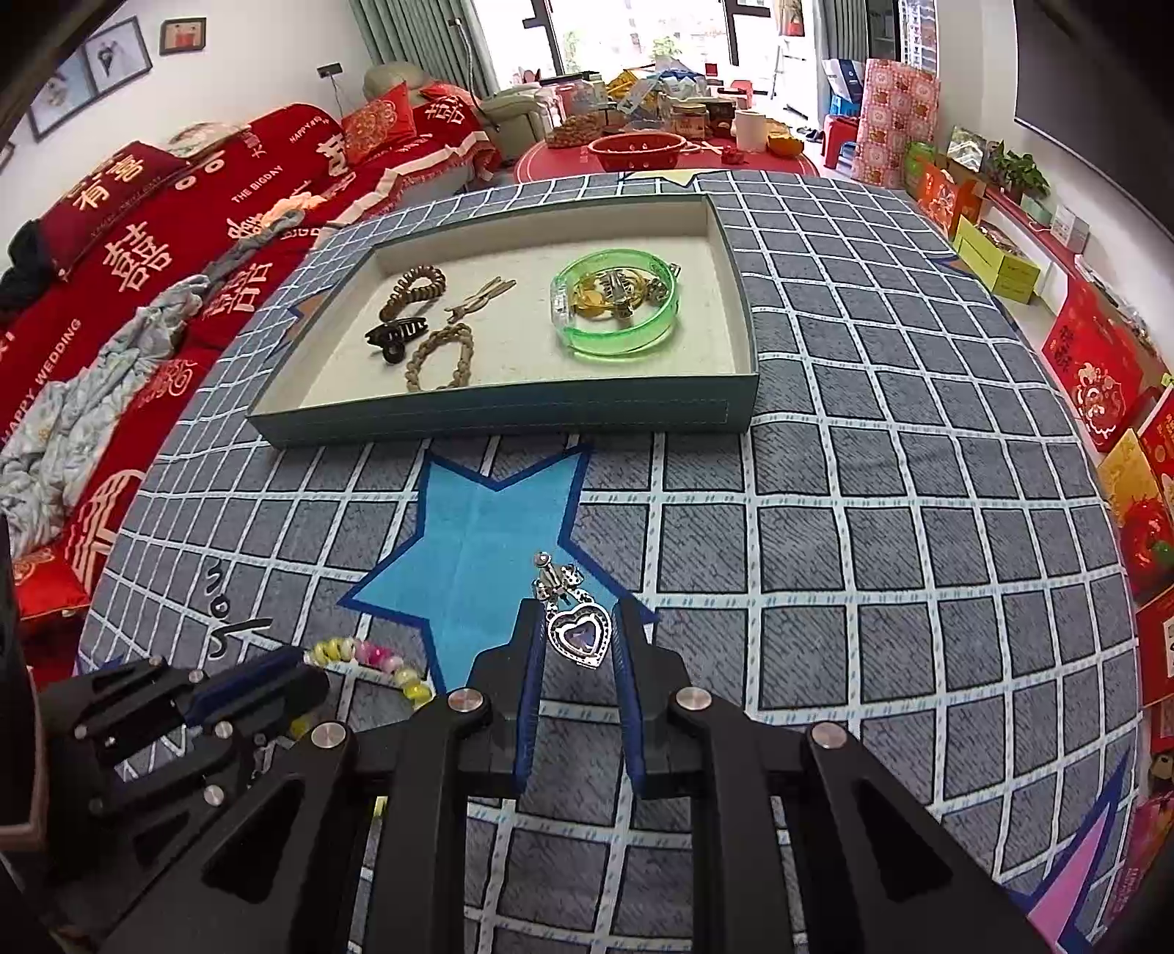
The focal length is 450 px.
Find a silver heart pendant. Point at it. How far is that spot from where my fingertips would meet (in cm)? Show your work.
Where the fingertips would meet: at (578, 626), depth ~ 12.9 cm
Silver heart pendant: at (580, 630), depth ~ 12.6 cm
Ahead = object depth - fingertip depth = 12.6 - 12.9 = -0.3 cm
Right of the fingertips ~ 0.1 cm
Down from the fingertips ~ 0.0 cm
Total distance = sqrt(ahead**2 + right**2 + down**2) = sqrt((-0.3)**2 + 0.1**2 + 0.0**2) = 0.3 cm
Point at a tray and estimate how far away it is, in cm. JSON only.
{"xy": [332, 389], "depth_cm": 27.3}
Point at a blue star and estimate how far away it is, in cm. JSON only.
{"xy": [458, 581], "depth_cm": 18.1}
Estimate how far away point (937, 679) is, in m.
0.119
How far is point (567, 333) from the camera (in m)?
0.227
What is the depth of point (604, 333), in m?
0.219
